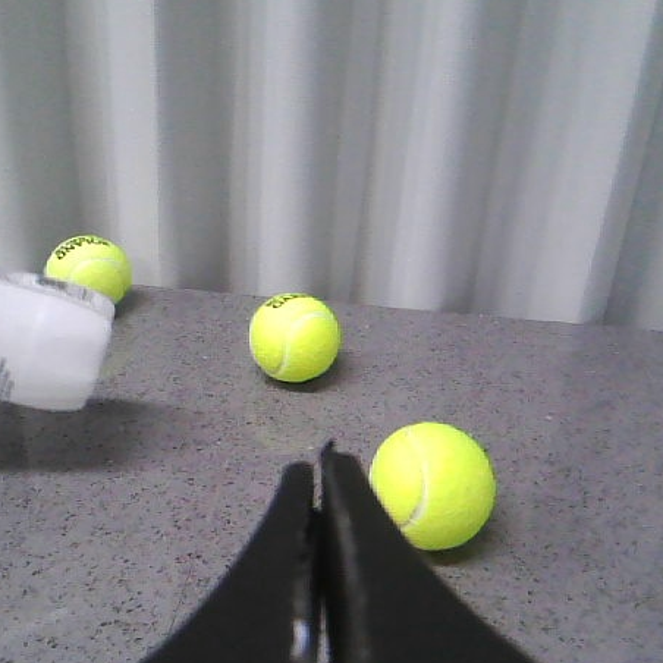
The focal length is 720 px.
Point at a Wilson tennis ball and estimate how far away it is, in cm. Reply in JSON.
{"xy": [433, 478], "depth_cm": 36.8}
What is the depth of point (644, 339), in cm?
66.2
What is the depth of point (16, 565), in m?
0.370
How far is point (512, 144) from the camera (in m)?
0.649
